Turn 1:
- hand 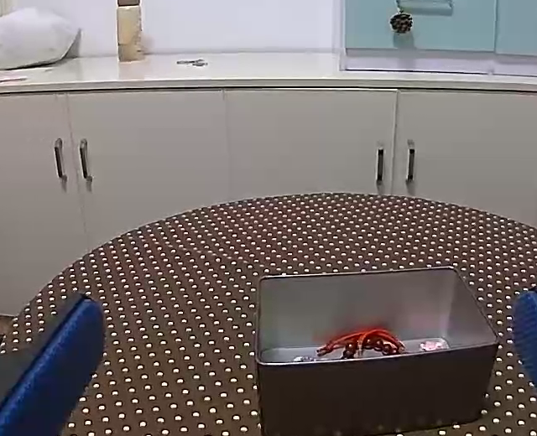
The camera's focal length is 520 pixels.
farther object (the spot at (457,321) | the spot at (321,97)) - the spot at (321,97)
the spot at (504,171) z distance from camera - 1114 mm
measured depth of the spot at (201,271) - 488 mm
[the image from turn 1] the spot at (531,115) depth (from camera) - 1054 mm
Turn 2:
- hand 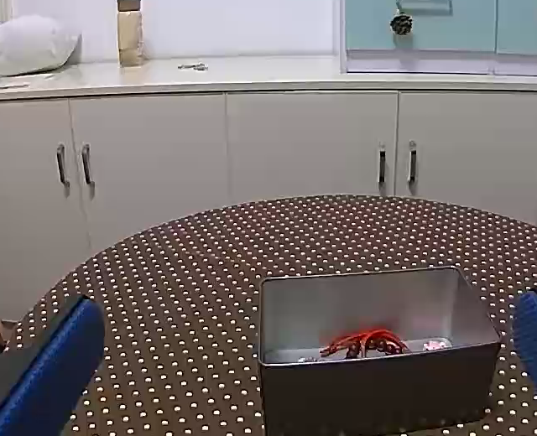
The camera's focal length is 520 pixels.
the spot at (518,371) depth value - 334 mm
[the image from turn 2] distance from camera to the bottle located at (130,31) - 1363 mm
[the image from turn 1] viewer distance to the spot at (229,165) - 1151 mm
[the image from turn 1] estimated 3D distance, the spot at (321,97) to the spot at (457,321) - 801 mm
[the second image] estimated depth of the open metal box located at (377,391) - 281 mm
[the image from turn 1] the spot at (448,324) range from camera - 362 mm
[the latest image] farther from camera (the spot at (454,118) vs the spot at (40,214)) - the spot at (40,214)
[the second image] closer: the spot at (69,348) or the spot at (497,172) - the spot at (69,348)
